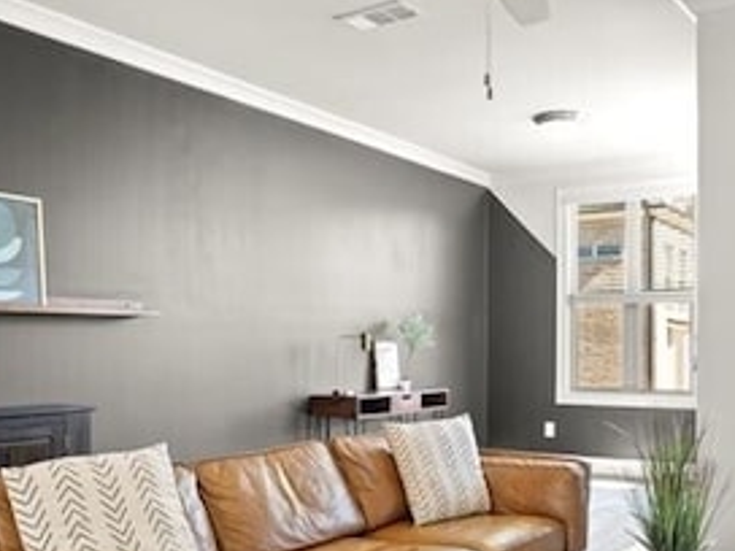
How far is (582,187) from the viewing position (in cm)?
747

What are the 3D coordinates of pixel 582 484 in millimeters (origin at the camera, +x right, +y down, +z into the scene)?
(937, 913, 3553)

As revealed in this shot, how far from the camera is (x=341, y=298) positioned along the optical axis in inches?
245

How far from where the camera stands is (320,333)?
6.04 meters

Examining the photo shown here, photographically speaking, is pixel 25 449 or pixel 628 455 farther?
pixel 628 455

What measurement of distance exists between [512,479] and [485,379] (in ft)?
13.7

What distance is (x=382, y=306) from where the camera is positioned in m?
6.60

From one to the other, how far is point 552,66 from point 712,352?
202cm

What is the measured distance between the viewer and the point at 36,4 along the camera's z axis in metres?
4.40

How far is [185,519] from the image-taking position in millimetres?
2645

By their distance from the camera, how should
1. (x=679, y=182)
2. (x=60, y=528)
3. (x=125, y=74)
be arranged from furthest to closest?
(x=679, y=182) → (x=125, y=74) → (x=60, y=528)

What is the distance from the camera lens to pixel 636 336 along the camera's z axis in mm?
7233

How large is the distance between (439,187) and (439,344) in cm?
133

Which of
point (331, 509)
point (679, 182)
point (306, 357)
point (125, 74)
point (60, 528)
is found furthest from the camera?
point (679, 182)

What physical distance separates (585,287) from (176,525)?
5.66 m

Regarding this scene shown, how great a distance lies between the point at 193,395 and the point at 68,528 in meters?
2.84

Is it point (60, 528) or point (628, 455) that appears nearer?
point (60, 528)

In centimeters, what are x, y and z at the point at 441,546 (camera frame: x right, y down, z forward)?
(28, 99, 303)

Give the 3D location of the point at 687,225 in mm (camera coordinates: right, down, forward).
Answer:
(2816, -444, 7135)

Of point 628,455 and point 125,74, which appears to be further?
point 628,455

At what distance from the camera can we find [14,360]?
171 inches

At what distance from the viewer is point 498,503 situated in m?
3.66

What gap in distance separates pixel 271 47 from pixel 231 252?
1.30 m
